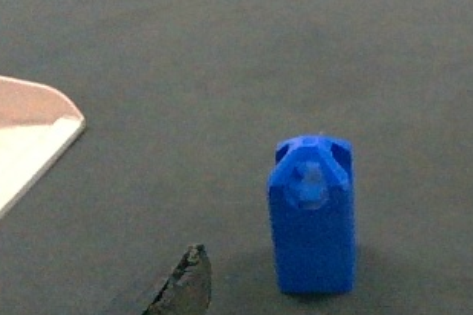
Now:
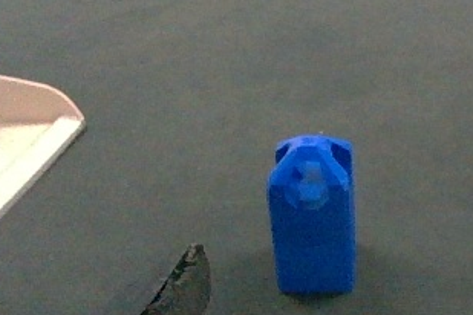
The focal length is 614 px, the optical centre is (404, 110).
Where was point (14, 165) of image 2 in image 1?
[15, 166]
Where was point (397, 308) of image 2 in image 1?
[397, 308]
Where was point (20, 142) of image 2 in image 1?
[20, 143]
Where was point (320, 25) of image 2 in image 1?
[320, 26]
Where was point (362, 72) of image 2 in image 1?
[361, 73]
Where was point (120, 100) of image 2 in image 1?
[120, 100]
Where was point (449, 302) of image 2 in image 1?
[448, 301]
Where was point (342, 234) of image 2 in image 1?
[342, 234]
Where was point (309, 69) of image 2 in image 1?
[309, 70]
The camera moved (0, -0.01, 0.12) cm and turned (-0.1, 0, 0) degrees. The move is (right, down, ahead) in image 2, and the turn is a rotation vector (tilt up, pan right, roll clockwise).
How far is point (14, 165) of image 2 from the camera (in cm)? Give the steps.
Same point in image 1: (15, 166)
Lens distortion: small
With the camera's turn undone = (15, 166) rotated by (0.1, 0, 0) degrees = (15, 165)
Parallax in x = 15 - 14 = 1 px, too small to triangulate
Depth ~ 47.1 cm
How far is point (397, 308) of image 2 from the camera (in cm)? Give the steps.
Same point in image 1: (397, 308)
Lens distortion: small
With the camera's turn undone = (397, 308) rotated by (0.1, 0, 0) degrees = (397, 307)
Parallax in y = 307 - 308 = -1 px, too small to triangulate
Depth ~ 36.0 cm
